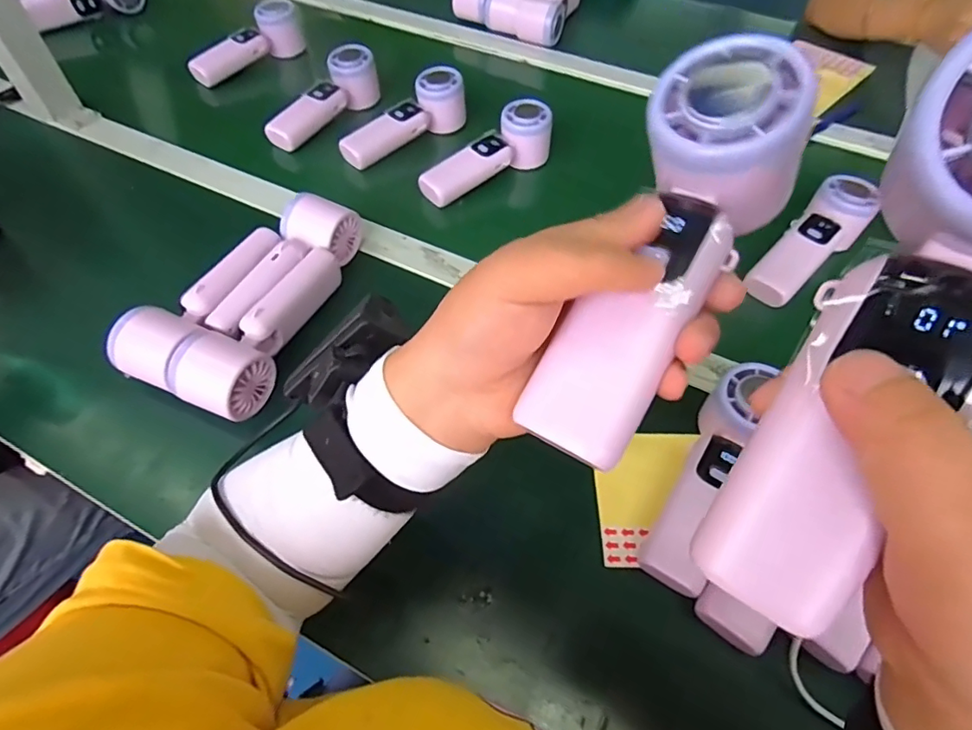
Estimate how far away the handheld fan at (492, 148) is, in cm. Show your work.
Endpoints: (434, 205), (551, 110)
Physical span ≈ 16.4 cm
Span in pixels = √((551 − 434)² + (205 − 110)²) = 151 px
Focal length ≈ 530 px
Depth = focal length × physical span ÷ span in pixels = 530 × 16.4 ÷ 151 = 57.6 cm
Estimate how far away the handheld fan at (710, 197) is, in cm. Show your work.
Endpoints: (769, 35), (583, 463)
Physical span ≈ 17.8 cm
Span in pixels = √((769 − 583)² + (463 − 35)²) = 467 px
Depth = focal length × physical span ÷ span in pixels = 530 × 17.8 ÷ 467 = 20.2 cm
